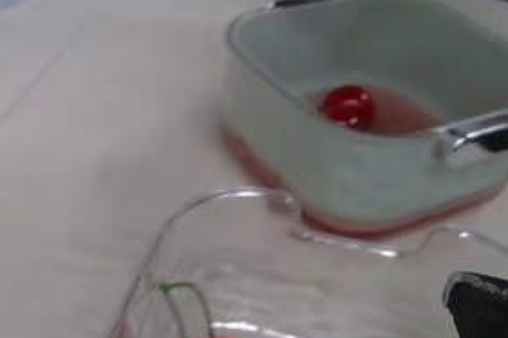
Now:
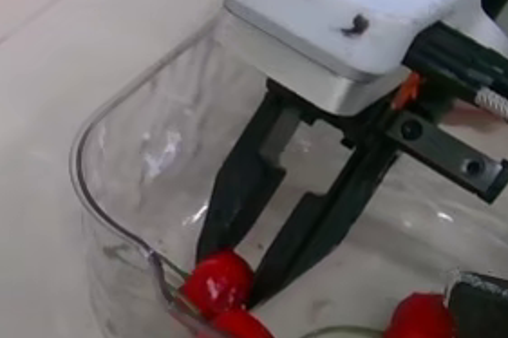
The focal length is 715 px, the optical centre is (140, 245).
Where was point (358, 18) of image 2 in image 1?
moved
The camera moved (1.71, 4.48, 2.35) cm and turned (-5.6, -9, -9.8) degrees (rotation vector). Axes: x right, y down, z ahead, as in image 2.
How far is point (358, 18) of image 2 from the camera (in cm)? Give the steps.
Same point in image 1: it moved, so can't triangulate
Depth: about 14.3 cm
